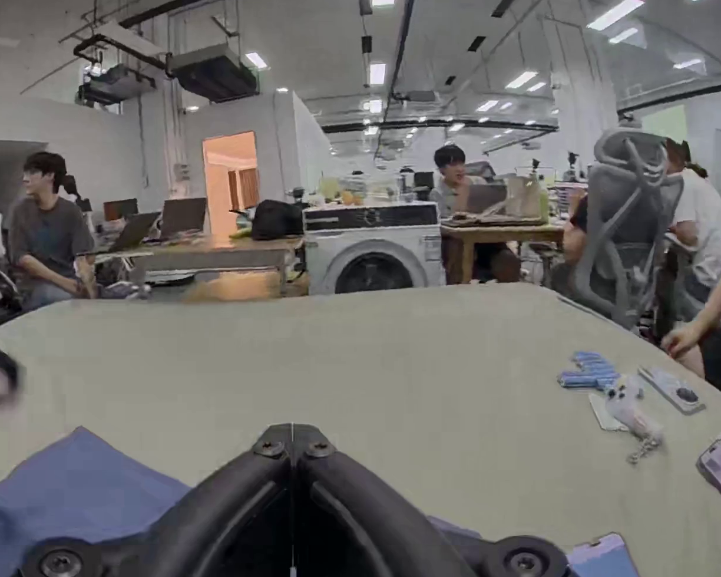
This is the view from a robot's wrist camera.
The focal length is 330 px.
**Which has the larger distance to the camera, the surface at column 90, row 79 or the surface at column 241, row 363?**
surface at column 90, row 79

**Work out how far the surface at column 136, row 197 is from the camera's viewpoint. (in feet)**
16.8

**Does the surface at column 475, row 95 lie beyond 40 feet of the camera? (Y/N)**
N.

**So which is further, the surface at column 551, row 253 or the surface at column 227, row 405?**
surface at column 551, row 253

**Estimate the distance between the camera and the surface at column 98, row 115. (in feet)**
13.4

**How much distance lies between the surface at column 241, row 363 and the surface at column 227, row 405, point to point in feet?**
0.5

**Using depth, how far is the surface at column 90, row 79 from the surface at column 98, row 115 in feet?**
2.3

